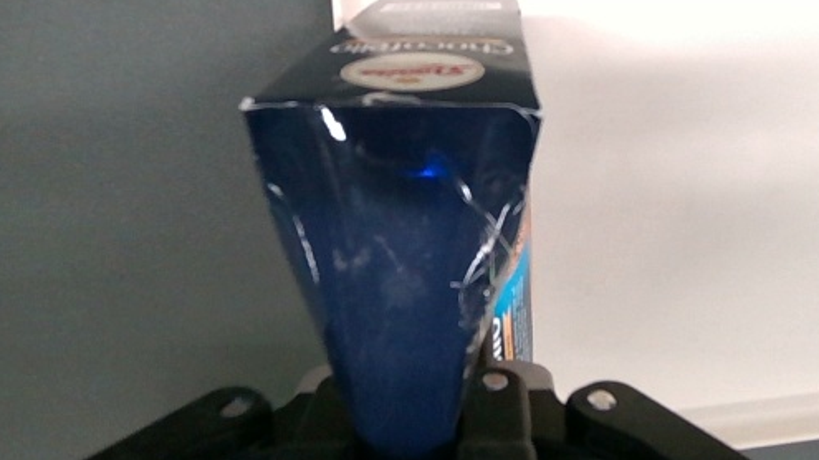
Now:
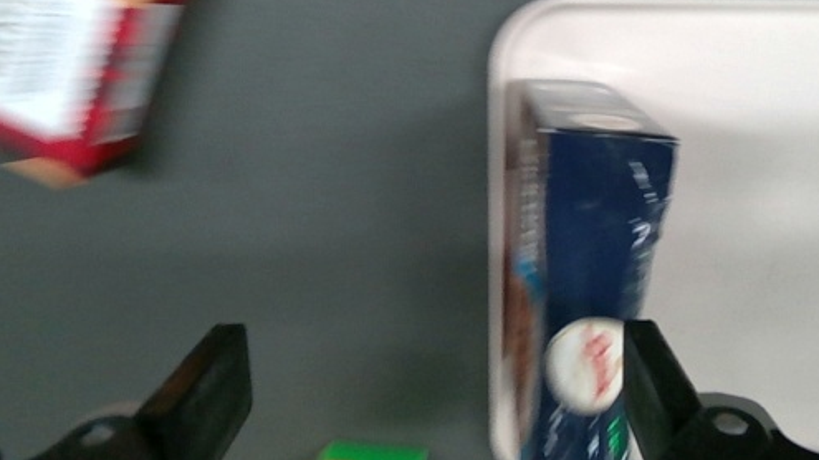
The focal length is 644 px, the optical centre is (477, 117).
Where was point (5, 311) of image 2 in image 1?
out of view
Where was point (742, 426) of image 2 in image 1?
on the gripper
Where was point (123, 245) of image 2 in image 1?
out of view
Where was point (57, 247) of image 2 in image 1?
out of view
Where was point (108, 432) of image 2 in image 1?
on the gripper
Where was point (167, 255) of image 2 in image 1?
out of view
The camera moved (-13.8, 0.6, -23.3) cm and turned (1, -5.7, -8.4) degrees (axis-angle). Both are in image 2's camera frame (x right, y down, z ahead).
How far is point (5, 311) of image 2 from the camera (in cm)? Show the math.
Same point in image 1: out of view, so can't triangulate
Depth ≈ 32.2 cm
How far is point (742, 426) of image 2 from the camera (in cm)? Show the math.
Same point in image 1: it moves with the camera, so can't triangulate
Depth ≈ 10.1 cm
